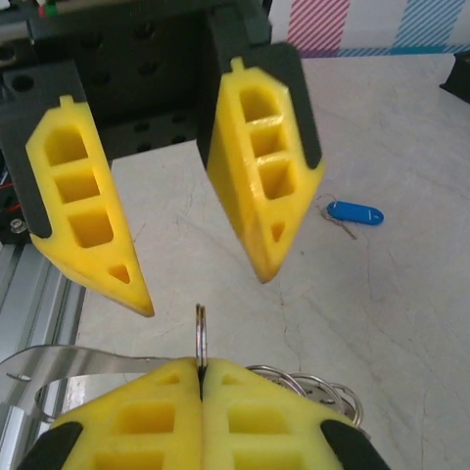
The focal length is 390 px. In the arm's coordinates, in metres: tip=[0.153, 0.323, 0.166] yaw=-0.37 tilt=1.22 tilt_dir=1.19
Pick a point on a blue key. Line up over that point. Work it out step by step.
Blue key: pixel (354, 213)
Where the gripper would land: below the picture
Error right in the picture: about 0.141 m
Error up in the picture: about 0.210 m
Picture right, in the arm's axes = (cos(yaw), sin(yaw)) = (cos(-0.37), sin(-0.37)) = (0.932, -0.362)
Picture up, in the arm's axes = (-sin(yaw), cos(yaw)) = (0.362, 0.932)
Move = error right * picture right + error up * picture up = 0.141 * (0.932, -0.362) + 0.210 * (0.362, 0.932) = (0.207, 0.145) m
Target = tip + move = (0.153, 0.323) + (0.207, 0.145) = (0.360, 0.468) m
Distance to move = sqrt(0.207^2 + 0.145^2) = 0.253 m
Lined up before the move (within 0.02 m)? 0.253 >= 0.02, so no
